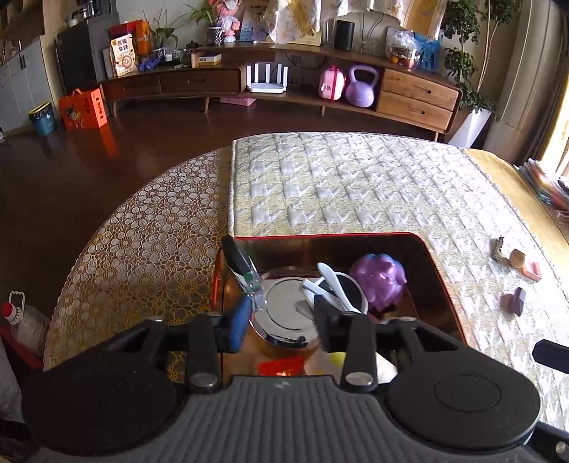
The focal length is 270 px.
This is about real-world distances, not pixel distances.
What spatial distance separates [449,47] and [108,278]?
205.2 cm

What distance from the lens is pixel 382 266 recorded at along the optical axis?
0.667 ft

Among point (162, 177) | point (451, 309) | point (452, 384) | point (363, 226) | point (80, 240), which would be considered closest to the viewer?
point (452, 384)

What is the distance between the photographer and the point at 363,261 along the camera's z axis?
0.21m

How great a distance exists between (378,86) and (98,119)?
6.456 ft

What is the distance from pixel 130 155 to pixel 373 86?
4.856ft

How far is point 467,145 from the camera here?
1.42 m

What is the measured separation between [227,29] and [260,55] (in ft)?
1.05

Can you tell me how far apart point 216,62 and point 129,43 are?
792 mm

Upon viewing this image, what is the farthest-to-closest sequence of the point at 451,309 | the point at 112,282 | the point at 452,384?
the point at 112,282, the point at 451,309, the point at 452,384

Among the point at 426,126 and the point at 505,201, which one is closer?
the point at 505,201

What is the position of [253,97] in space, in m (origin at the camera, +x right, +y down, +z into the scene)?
(-0.176, -0.879, 1.505)

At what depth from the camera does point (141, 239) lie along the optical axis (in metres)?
0.29

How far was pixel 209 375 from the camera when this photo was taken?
6.0cm

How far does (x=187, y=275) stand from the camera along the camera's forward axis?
0.26 m

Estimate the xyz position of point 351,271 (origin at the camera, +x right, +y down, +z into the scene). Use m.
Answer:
(0.059, 0.028, 0.216)

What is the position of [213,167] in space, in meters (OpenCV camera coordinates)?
(-0.104, -0.106, 0.388)

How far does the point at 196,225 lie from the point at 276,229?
96mm

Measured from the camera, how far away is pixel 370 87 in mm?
1336

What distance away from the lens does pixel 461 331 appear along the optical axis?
0.529 feet

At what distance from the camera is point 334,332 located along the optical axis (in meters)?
0.09

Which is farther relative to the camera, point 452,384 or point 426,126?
point 426,126
